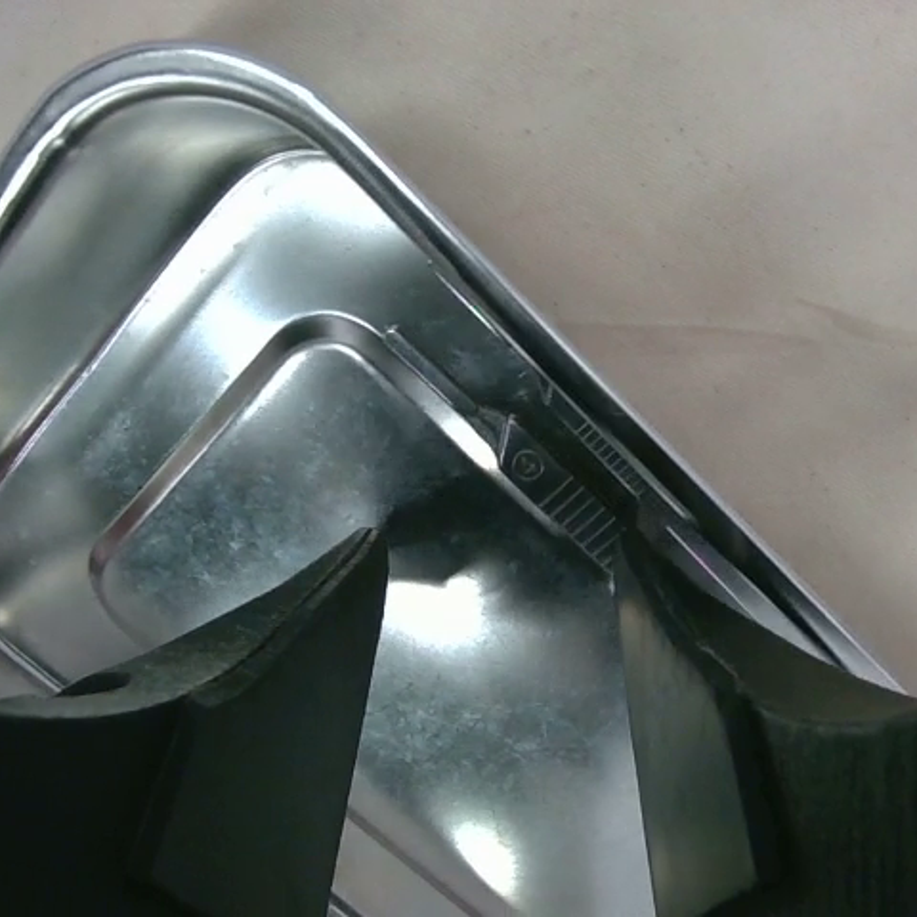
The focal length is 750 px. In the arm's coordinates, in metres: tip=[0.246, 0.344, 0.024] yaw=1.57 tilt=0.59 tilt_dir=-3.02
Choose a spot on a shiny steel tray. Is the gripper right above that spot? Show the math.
Shiny steel tray: pixel (214, 352)
Where the gripper would land: (500, 540)
Offset right in the picture ≈ -0.057 m
Offset up in the picture ≈ 0.038 m
Picture right, in the arm's axes = (cos(yaw), sin(yaw)) = (cos(1.57), sin(1.57)) = (0.001, 1.000)
Picture up, in the arm's axes = (-sin(yaw), cos(yaw)) = (-1.000, 0.001)
Move = offset right * picture right + offset up * picture up = -0.057 * (0.001, 1.000) + 0.038 * (-1.000, 0.001) = (-0.038, -0.057) m
New position = tip + move = (0.246, 0.344) + (-0.038, -0.057) = (0.208, 0.287) m
Distance to move = sqrt((-0.038)^2 + (-0.057)^2) = 0.069 m
Lined up (within 0.02 m)? 0.069 >= 0.02, so no
